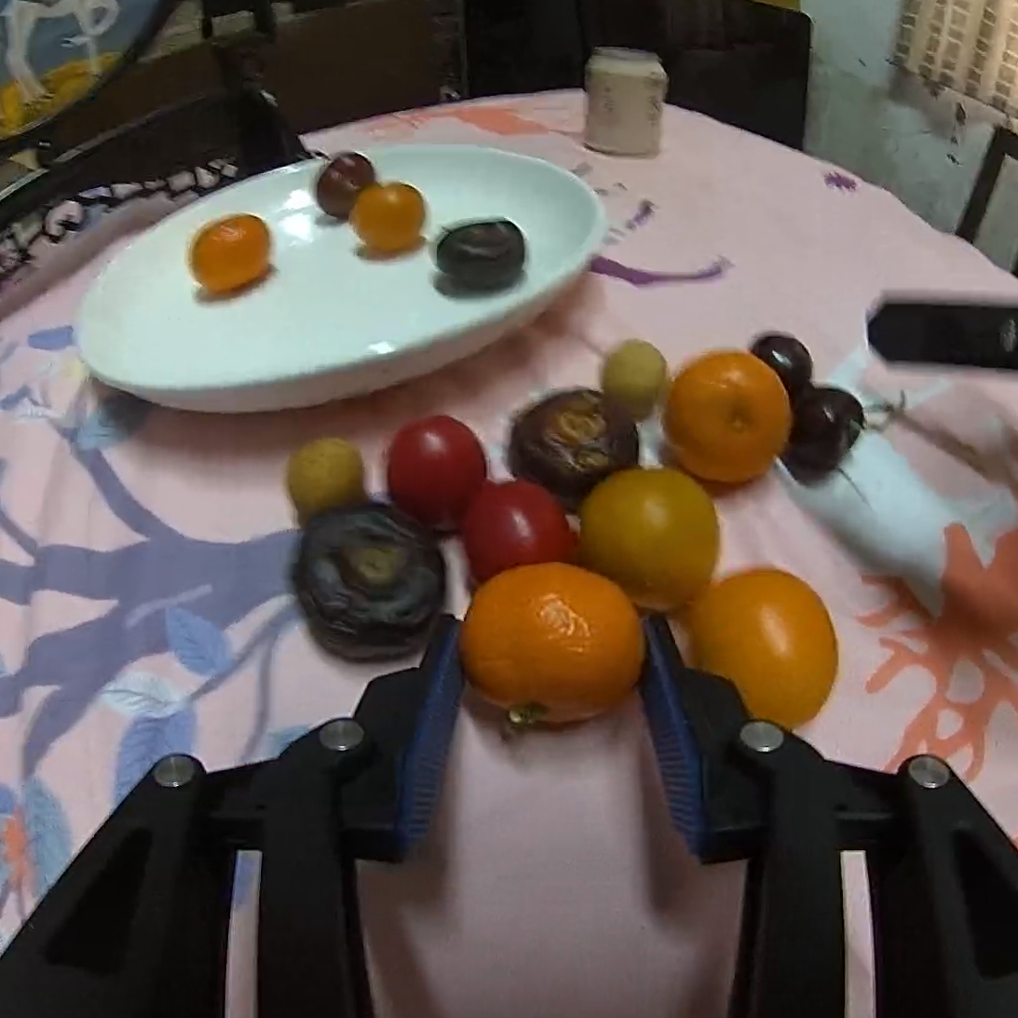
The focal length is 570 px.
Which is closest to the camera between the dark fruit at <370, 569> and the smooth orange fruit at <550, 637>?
the smooth orange fruit
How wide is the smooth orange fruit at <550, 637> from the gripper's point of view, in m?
around 0.037 m
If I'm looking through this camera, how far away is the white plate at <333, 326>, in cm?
around 22.3 cm
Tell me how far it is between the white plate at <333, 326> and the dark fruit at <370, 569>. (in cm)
around 13.5 cm
